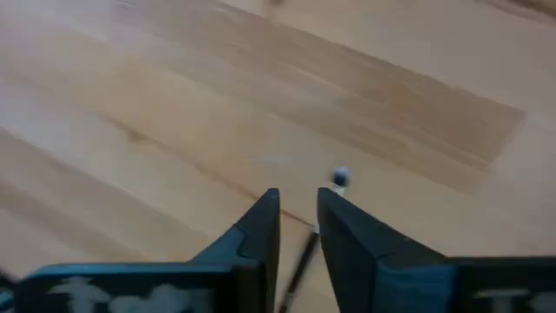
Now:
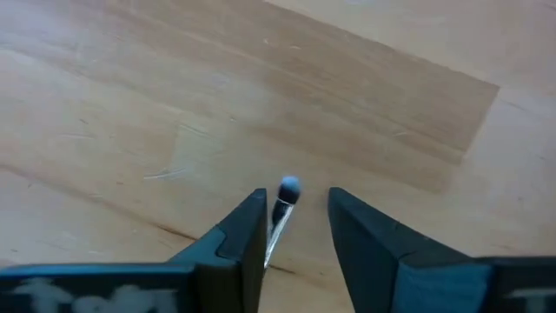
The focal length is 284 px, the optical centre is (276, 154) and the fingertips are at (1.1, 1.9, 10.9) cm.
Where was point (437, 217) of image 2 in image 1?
[465, 212]
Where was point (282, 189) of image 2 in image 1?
[337, 174]
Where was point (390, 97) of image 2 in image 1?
[428, 115]
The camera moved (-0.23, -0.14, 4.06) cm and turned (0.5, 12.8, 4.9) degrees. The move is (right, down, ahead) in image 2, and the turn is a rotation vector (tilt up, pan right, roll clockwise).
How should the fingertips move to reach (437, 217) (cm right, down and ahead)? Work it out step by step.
Same point in image 1: (465, 212)
Lens distortion: small
Without the rotation = (465, 212) rotated by (-0.5, -12.8, -4.9) degrees = (388, 196)
Disparity in x = 388 - 437 = -49 px
Pixels from centre = 388 - 276 = 112 px
Depth = (focal length × move right - pixels from centre × move ahead) / disparity = (284 × (-0.23) - 112 × 4.06) / (-49) = (-65.32 - 454.72) / (-49) = -520.04 / (-49) = 10.6 cm
Right of the camera = (x - centre x) × depth / focal length = (437 - 276) × 10.6 / 284 = 6.0 cm
Down from the camera = (y - centre y) × depth / focal length = (217 - 154) × 10.6 / 284 = 2.4 cm
From the fingertips = (right, down, depth) - fingertips = (6.0, 2.4, 10.6) - (1.1, 1.9, 10.9) = (4.9, 0.5, -0.3) cm
Between the fingers? no
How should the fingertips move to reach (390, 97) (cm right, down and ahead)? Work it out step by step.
Same point in image 1: (428, 115)
Lens distortion: small
Without the rotation = (428, 115) rotated by (-0.5, -12.8, -4.9) degrees = (351, 112)
Disparity in x = 351 - 390 = -39 px
Pixels from centre = 351 - 276 = 75 px
Depth = (focal length × move right - pixels from centre × move ahead) / disparity = (284 × (-0.23) - 75 × 4.06) / (-39) = (-65.32 - 304.5) / (-39) = -369.82 / (-39) = 9.5 cm
Right of the camera = (x - centre x) × depth / focal length = (390 - 276) × 9.5 / 284 = 3.8 cm
Down from the camera = (y - centre y) × depth / focal length = (97 - 154) × 9.5 / 284 = -1.9 cm
From the fingertips = (right, down, depth) - fingertips = (3.8, -1.9, 9.5) - (1.1, 1.9, 10.9) = (2.7, -3.8, -1.4) cm
Between the fingers? no
